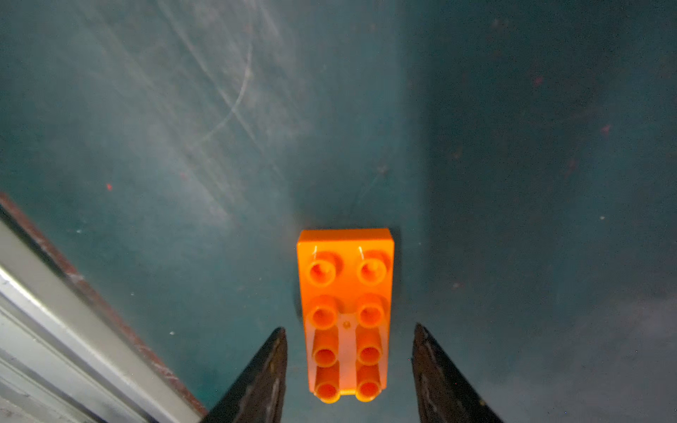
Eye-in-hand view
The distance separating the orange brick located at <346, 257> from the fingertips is 0.039 m.
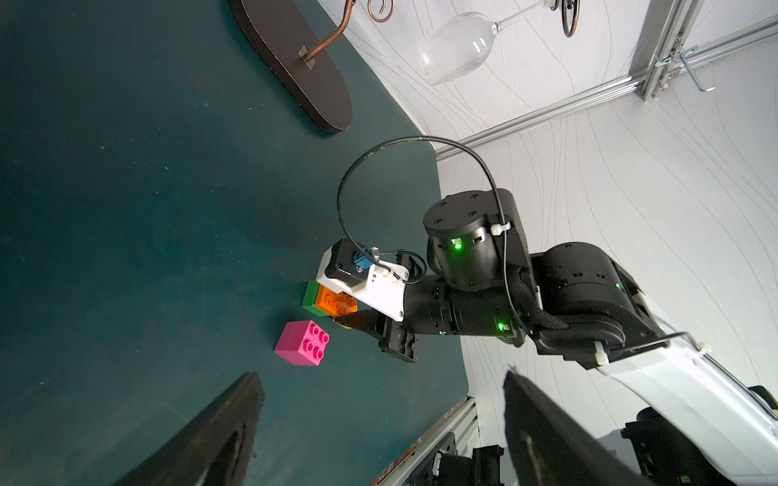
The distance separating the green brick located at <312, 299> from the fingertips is 0.234 m.
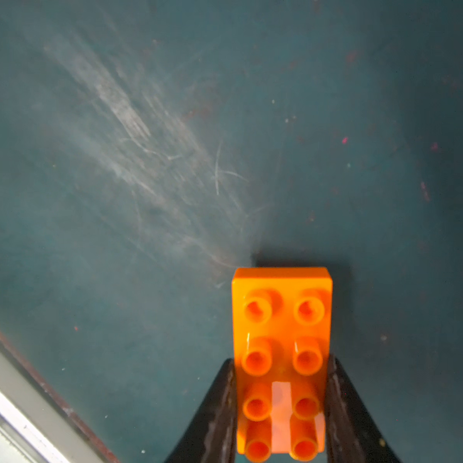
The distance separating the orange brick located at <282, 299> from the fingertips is 0.035 m.
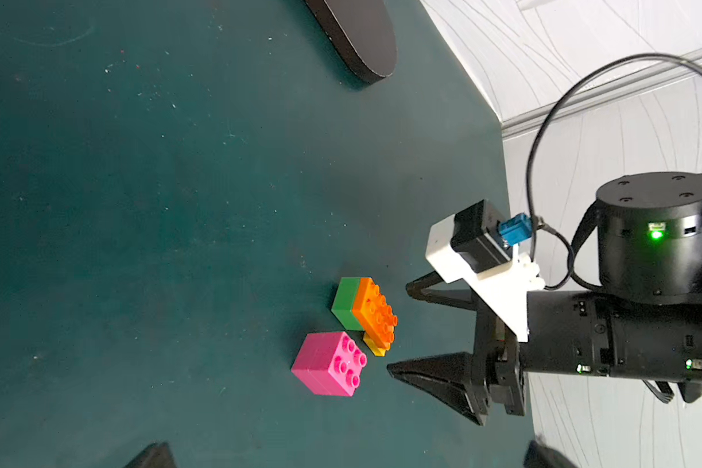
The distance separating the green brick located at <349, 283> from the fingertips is 0.229 m.
